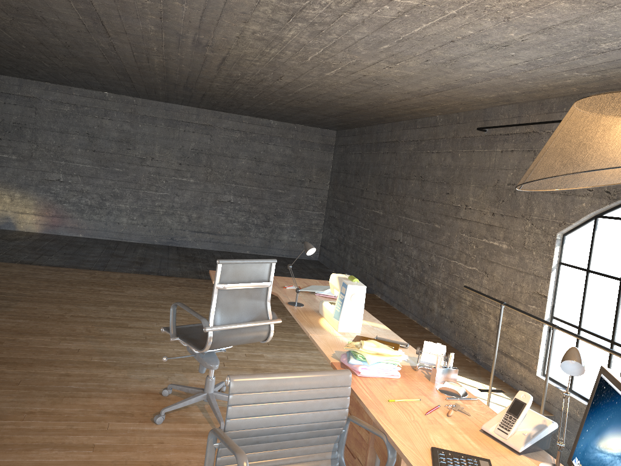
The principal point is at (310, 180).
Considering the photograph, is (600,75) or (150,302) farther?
(150,302)

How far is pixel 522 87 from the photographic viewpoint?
4344mm

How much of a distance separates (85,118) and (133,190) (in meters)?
1.52

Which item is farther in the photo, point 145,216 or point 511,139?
point 145,216

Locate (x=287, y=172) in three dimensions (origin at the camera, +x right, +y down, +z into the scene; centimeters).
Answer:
(-44, -17, 1039)

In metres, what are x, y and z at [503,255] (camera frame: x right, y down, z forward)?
(1.80, 0.70, 4.98)

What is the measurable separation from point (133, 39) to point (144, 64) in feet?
4.16

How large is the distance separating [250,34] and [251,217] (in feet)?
21.8

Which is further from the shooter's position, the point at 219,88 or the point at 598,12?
the point at 219,88

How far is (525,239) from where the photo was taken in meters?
4.72

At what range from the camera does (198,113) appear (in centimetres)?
991

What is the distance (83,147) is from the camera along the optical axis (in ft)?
31.0

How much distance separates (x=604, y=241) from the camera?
2056cm

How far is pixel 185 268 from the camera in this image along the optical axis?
26.4 ft

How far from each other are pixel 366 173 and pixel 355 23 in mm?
5525

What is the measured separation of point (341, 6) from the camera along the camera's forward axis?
9.75 feet

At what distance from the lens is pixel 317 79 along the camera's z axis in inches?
208

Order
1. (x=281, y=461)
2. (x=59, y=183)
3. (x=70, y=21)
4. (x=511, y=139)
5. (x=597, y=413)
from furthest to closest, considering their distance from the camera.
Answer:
(x=59, y=183) > (x=511, y=139) > (x=70, y=21) > (x=281, y=461) > (x=597, y=413)

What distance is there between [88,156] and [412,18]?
788cm

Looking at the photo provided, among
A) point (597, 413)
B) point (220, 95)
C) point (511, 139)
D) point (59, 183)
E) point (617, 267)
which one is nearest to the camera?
point (597, 413)

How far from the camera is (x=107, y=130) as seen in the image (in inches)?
375

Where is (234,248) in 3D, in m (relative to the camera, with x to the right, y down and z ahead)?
(-1.44, 1.28, 10.19)

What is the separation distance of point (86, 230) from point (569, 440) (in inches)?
322
